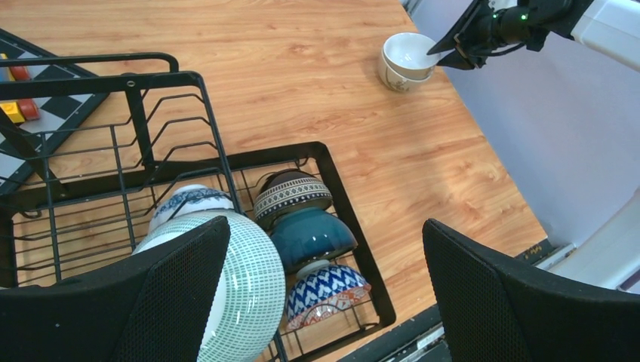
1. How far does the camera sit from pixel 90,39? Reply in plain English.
Pixel 90,39 is at a depth of 20.8 inches.
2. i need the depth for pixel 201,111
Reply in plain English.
In this image, the depth of pixel 201,111 is roughly 21.3 inches.
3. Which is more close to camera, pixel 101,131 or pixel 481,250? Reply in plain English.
In this photo, of pixel 101,131 and pixel 481,250, the one closer to the camera is pixel 481,250.
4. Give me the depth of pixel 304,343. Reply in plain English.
The distance between the lens and pixel 304,343 is 17.5 inches.
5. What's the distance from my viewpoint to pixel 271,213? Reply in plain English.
Pixel 271,213 is at a depth of 16.0 inches.
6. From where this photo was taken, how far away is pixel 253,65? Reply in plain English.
The distance between the lens and pixel 253,65 is 24.4 inches.
